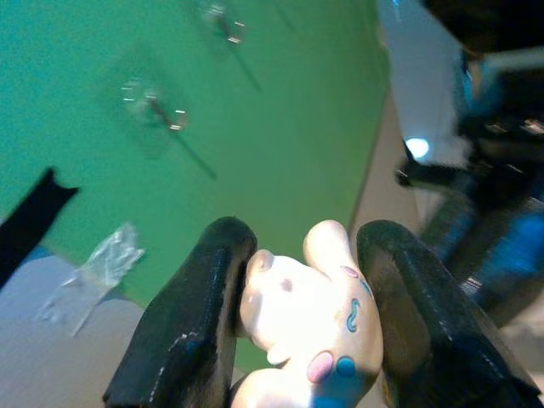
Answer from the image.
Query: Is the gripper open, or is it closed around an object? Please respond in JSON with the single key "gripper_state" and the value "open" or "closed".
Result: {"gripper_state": "closed"}
Query: What's the distance from my viewpoint to the point at [343, 304] (inches)? Format: JSON
Result: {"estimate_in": 3.0}
Query: Work out how far the point at [132, 243] is from the camera's viewpoint. Give it in inches. Format: JSON
Result: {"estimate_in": 8.7}
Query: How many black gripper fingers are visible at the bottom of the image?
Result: Two fingers
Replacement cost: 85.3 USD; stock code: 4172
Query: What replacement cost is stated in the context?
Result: The stated replacement cost is 85.3 USD.
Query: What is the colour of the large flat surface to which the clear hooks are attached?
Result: Green
Query: The white figurine keychain near [310, 319] and the point at [57, 110]: which one is nearer to the camera? Format: JSON
Result: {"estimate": "white figurine keychain near [310, 319]"}
